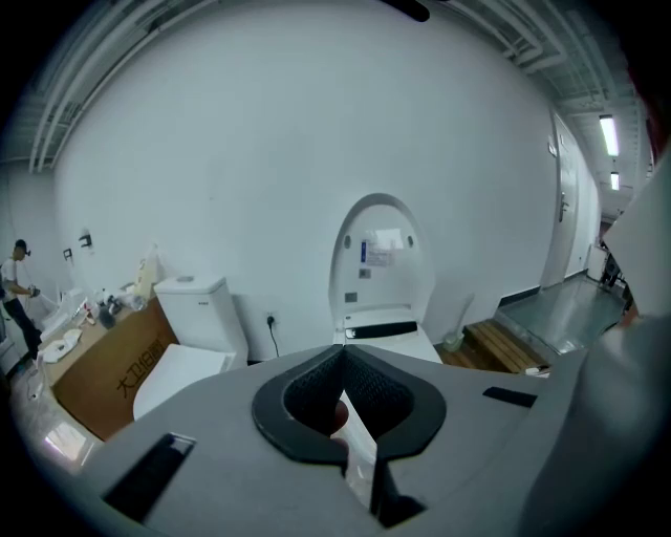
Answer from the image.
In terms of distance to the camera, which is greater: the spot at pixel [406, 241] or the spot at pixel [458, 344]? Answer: the spot at pixel [458, 344]
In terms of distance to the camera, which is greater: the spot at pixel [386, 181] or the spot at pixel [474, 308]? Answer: the spot at pixel [474, 308]
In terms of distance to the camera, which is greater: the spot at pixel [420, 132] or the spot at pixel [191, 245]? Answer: the spot at pixel [191, 245]
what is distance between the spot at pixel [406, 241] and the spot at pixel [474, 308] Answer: 83.4cm
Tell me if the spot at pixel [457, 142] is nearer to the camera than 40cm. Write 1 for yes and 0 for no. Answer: 0
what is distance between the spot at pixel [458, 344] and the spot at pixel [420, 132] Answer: 126.5cm
